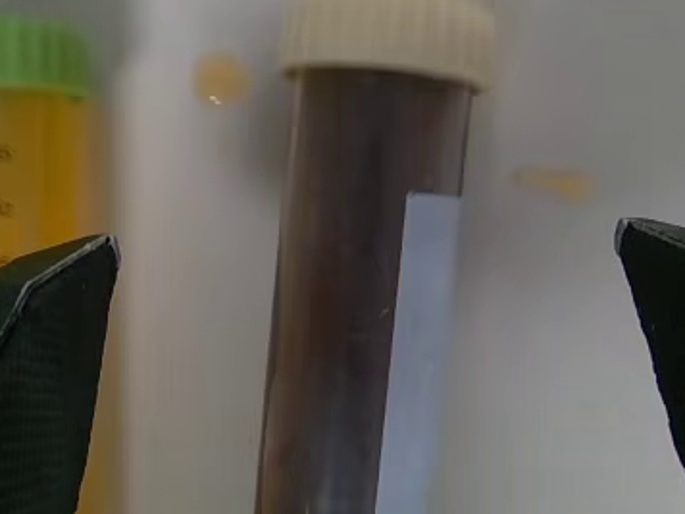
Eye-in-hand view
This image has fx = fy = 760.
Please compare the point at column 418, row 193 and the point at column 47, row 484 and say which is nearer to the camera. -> point at column 47, row 484
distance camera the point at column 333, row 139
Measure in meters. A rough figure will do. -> 0.12
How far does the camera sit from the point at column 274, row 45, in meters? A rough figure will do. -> 0.14
